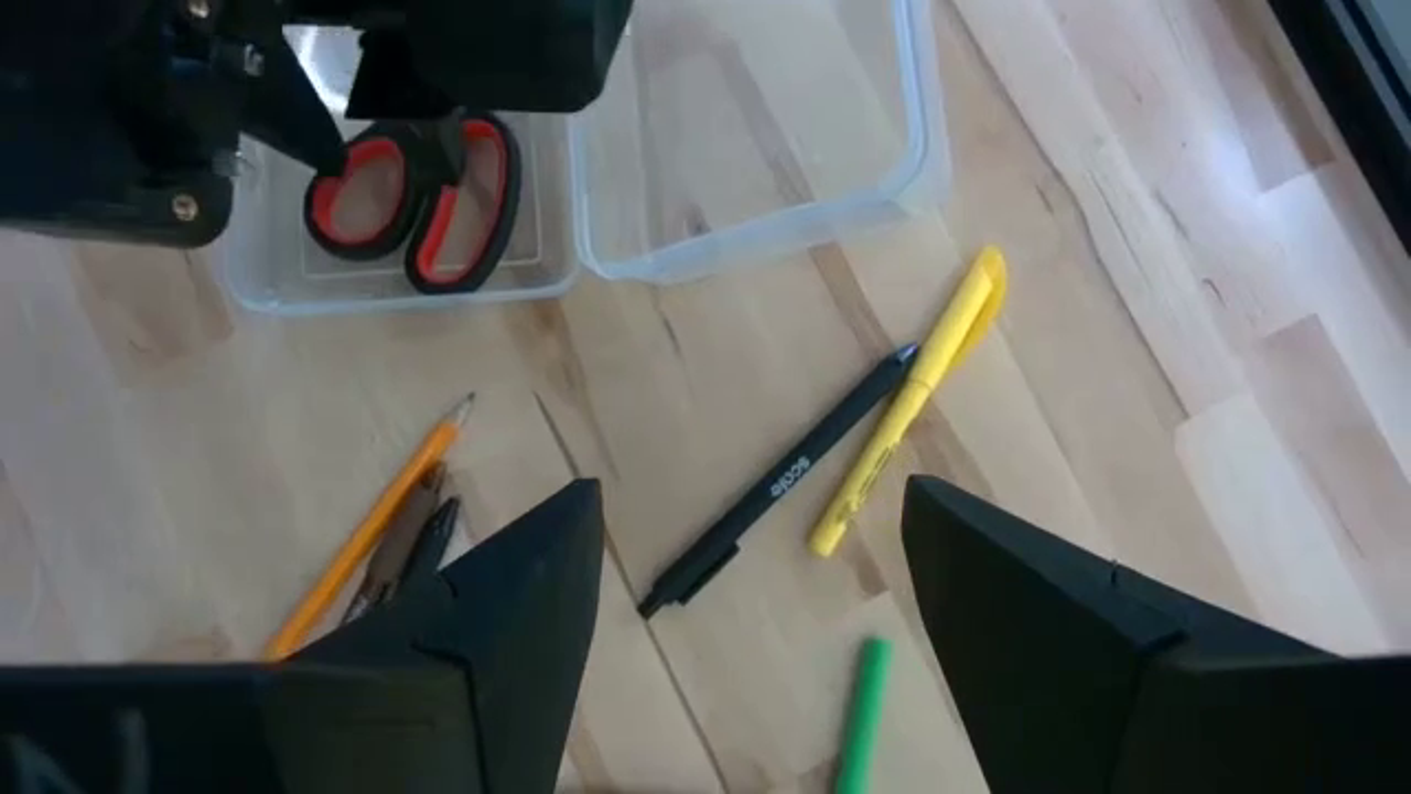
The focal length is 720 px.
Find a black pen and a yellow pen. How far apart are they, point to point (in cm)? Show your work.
Black pen: at (777, 490), depth ~ 26.7 cm
Yellow pen: at (916, 395), depth ~ 27.3 cm
Offset in the image plane ~ 6.4 cm
Depth offset = 27.3 - 26.7 = 0.6 cm
Total distance = sqrt(offset in the image plane**2 + depth offset**2) = sqrt(6.4**2 + 0.6**2) = 6.4 cm
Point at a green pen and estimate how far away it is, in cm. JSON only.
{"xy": [858, 711], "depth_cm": 26.4}
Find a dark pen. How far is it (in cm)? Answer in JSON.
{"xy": [419, 548], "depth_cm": 25.5}
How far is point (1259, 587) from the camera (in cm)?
28.6
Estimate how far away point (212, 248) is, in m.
0.26
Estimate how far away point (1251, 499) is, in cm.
29.0
